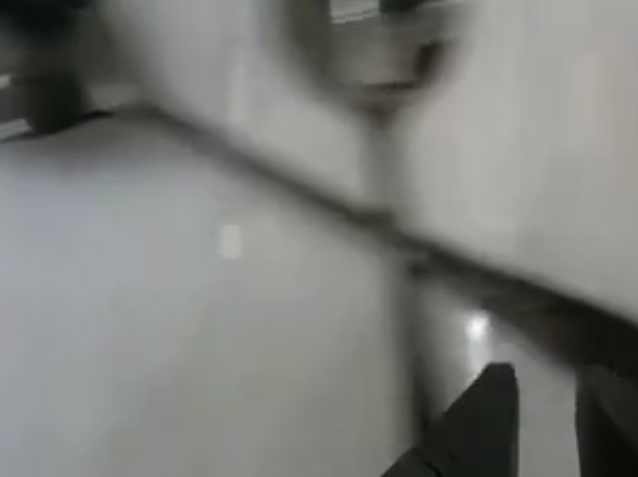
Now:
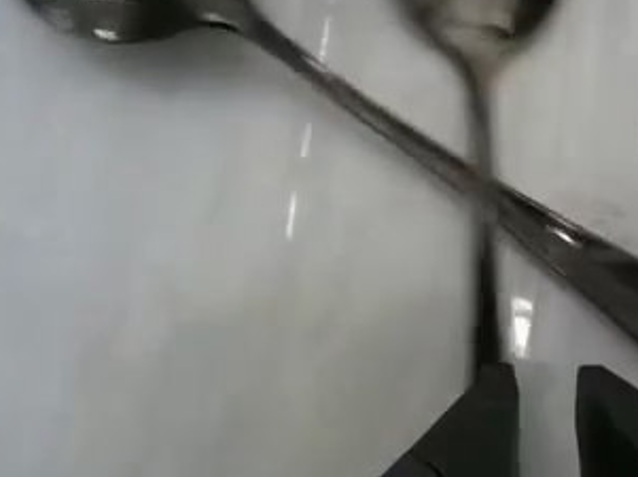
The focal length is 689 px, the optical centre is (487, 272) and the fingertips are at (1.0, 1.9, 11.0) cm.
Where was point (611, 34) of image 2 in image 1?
[500, 66]
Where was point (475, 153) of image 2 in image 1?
[388, 203]
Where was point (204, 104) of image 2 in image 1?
[110, 177]
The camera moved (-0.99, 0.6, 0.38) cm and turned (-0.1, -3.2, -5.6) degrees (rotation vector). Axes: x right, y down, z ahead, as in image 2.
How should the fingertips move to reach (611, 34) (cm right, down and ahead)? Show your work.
Match in image 1: (500, 66)
Lens distortion: small
Without the rotation = (500, 66) rotated by (0.1, 3.2, 5.6) degrees = (559, 68)
Disparity in x = 559 - 611 = -52 px
Pixels from centre = 559 - 487 = 72 px
Depth = (focal length * move right - pixels from centre * move ahead) / disparity = (689 * (-0.99) - 72 * 0.38) / (-52) = (-682.11 - 27.36) / (-52) = -709.47 / (-52) = 13.6 cm
Right of the camera = (x - centre x) * depth / focal length = (611 - 487) * 13.6 / 689 = 2.4 cm
Down from the camera = (y - centre y) * depth / focal length = (34 - 272) * 13.6 / 689 = -4.7 cm
From the fingertips = (right, down, depth) - fingertips = (2.4, -4.7, 13.6) - (1.0, 1.9, 11.0) = (1.4, -6.6, 2.6) cm
Would the fingertips close on that exact spot? no
